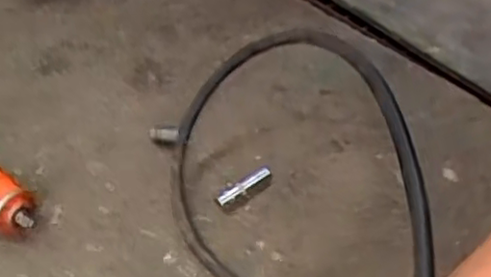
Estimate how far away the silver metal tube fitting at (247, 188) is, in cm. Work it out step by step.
Endpoints: (216, 203), (271, 172)
Actual span ≈ 8.1 cm
Span in pixels = √((271 - 216)² + (203 - 172)²) = 63 px
Focal length ≈ 680 px
Depth = focal length × actual span / span in pixels = 680 × 8.1 / 63 = 87.4 cm
